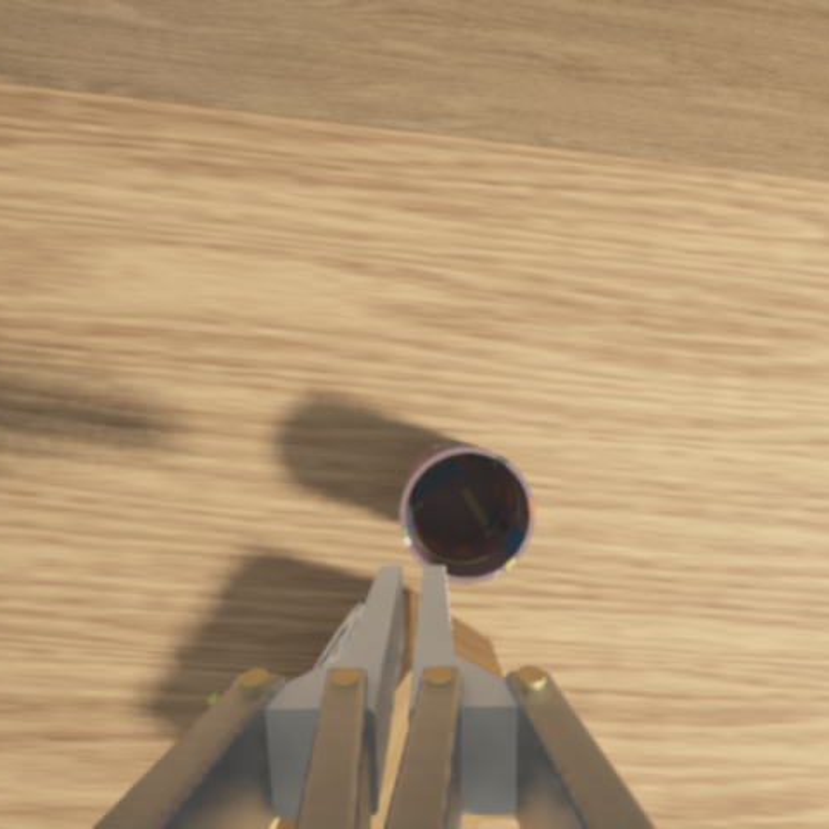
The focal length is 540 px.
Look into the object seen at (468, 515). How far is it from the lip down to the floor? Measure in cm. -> approximately 6.9cm
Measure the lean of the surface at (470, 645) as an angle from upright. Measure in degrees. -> approximately 0°
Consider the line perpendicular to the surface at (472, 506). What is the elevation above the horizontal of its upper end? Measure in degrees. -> approximately 90°
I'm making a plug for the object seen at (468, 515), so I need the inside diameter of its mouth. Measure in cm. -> approximately 4.7cm
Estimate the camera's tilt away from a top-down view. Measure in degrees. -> approximately 1°
